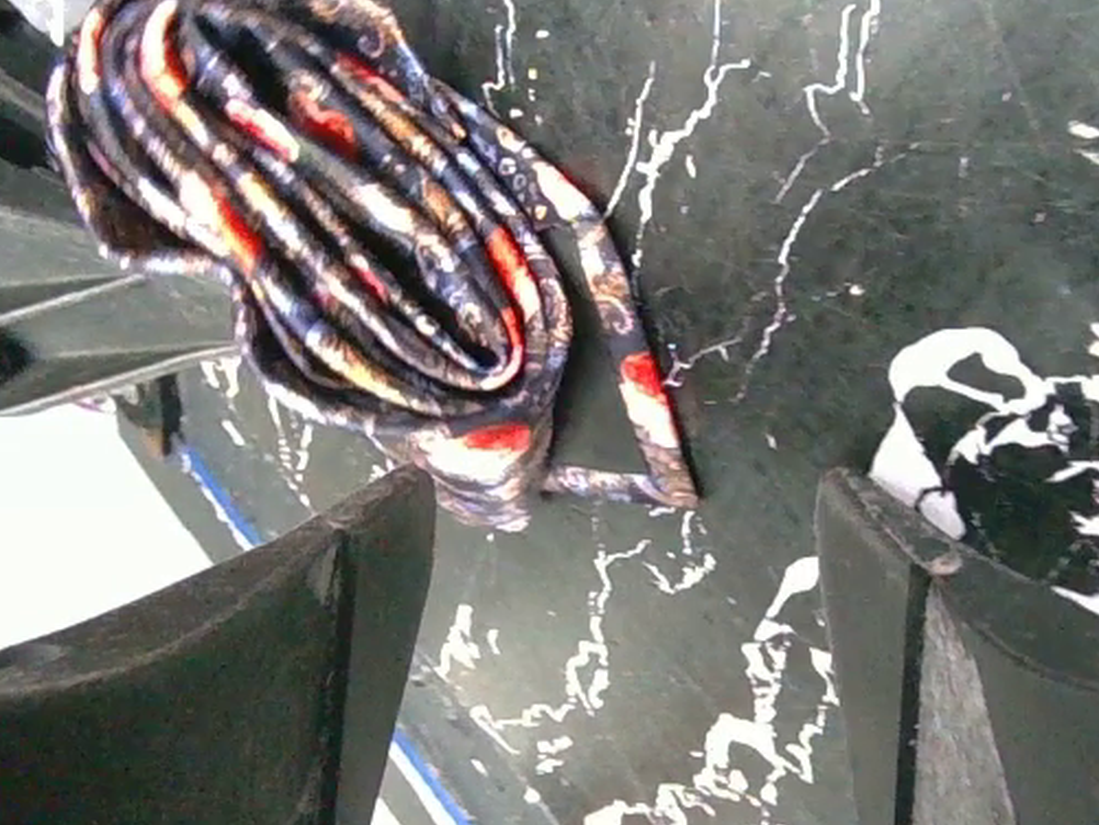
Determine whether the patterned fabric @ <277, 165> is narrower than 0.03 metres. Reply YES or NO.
NO
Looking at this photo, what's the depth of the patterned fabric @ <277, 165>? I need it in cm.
15.5 centimetres
